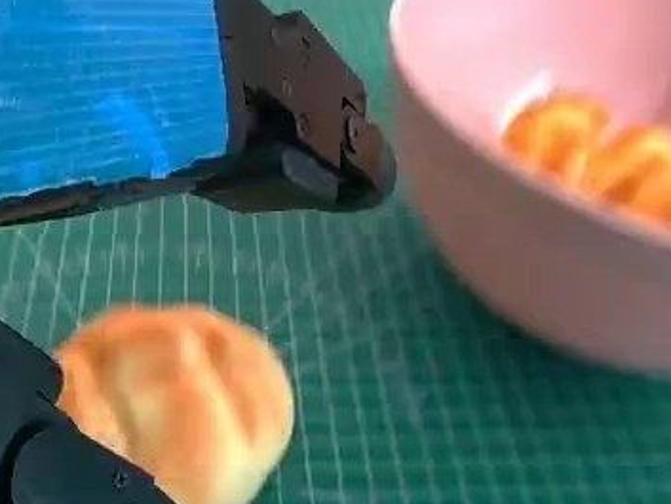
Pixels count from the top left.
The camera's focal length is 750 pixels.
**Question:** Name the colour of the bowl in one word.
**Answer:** Pink

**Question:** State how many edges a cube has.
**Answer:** A cube has twelve edges.

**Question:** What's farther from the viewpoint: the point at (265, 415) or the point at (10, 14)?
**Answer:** The point at (265, 415).

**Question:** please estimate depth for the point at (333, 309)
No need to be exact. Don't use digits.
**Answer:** Twenty-eight centimetres.

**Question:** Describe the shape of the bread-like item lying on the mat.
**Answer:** Rounded, with grooves on top

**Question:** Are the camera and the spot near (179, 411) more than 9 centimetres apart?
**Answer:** Yes.

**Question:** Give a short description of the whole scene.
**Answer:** A golden-brown, bread-like item rests on a green mat marked with pale grid lines. To the right is a pink bowl with some orange items inside. Black gripper parts, one with a blue covering, reach in from the left.

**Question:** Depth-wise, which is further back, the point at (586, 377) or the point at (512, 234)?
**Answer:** The point at (586, 377).

